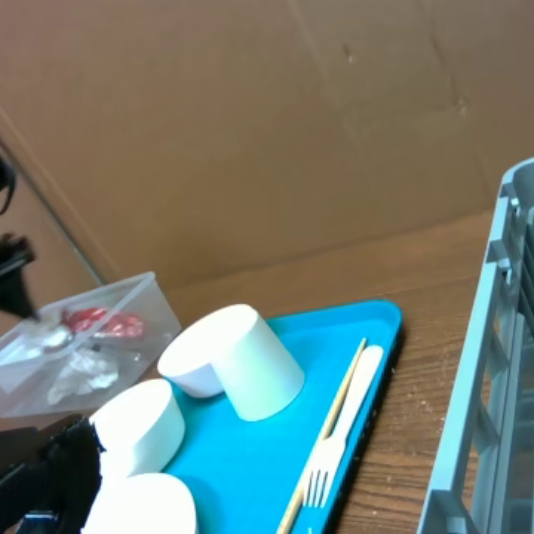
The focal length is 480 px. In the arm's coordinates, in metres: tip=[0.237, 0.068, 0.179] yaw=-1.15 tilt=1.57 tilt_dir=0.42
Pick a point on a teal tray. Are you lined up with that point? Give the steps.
Teal tray: pixel (241, 459)
Where the gripper would land if it went straight down: below the image
Gap right in the image ≈ -0.167 m
Gap up in the image ≈ 0.227 m
Image right, in the arm's axes = (cos(yaw), sin(yaw)) = (cos(-1.15), sin(-1.15)) = (0.408, -0.913)
Image up, in the arm's axes = (-sin(yaw), cos(yaw)) = (0.913, 0.408)
Move = gap right × image right + gap up × image up = -0.167 × (0.408, -0.913) + 0.227 × (0.913, 0.408) = (0.139, 0.245) m
New position = tip + move = (0.237, 0.068) + (0.139, 0.245) = (0.376, 0.313) m
Distance to move = √(0.139² + 0.245²) = 0.282 m
Lined up (within 0.02 m)? 0.282 ≥ 0.02, so no
